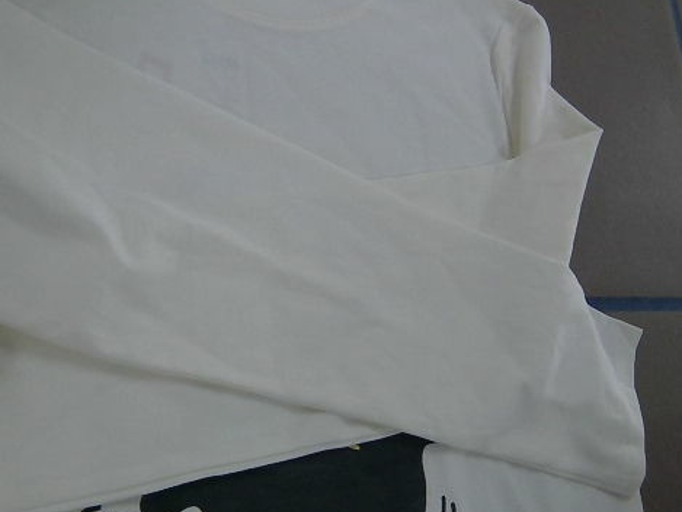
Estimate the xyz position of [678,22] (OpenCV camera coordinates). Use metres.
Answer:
(0.302, -0.209, 0.618)

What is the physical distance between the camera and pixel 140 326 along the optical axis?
1.003 feet

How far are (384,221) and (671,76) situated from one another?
34.9cm

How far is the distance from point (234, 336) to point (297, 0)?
20.9 cm

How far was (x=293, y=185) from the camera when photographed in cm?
36.9

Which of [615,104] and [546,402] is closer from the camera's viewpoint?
[546,402]

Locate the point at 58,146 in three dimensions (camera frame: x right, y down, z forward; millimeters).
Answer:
(-131, -51, 313)

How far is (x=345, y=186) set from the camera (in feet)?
1.269

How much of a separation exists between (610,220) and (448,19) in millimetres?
184

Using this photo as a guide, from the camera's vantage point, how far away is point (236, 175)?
354 mm

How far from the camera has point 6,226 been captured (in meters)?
0.291

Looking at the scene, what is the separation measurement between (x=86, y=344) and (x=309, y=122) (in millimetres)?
175

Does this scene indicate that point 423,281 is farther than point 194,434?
Yes

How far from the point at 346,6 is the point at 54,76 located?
18.8cm

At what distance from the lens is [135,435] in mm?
293

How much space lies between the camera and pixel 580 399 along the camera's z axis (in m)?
0.418

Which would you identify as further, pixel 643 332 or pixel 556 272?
pixel 643 332

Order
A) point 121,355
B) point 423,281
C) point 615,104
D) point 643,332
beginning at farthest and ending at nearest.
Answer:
point 615,104 → point 643,332 → point 423,281 → point 121,355

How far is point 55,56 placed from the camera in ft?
1.065

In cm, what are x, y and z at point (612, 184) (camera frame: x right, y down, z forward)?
(20.2, -5.3, 51.0)

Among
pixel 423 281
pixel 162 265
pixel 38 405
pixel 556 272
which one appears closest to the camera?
pixel 38 405

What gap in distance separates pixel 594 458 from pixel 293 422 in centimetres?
20.5

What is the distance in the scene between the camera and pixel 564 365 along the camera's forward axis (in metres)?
0.418
